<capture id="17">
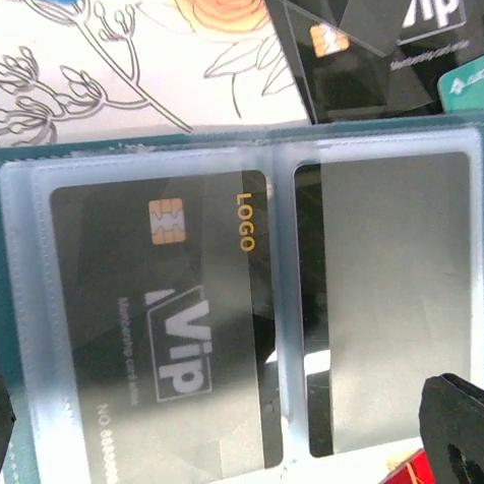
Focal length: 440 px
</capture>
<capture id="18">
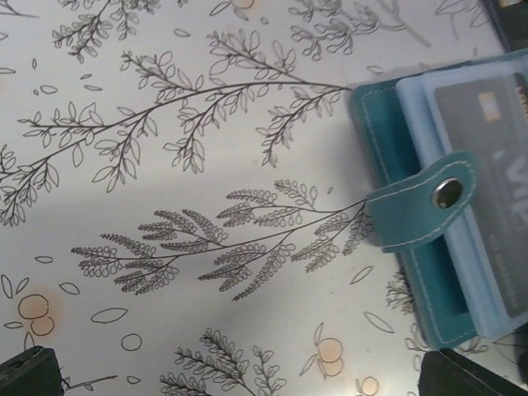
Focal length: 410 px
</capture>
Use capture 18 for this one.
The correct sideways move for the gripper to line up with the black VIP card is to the right.
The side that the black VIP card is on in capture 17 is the left.
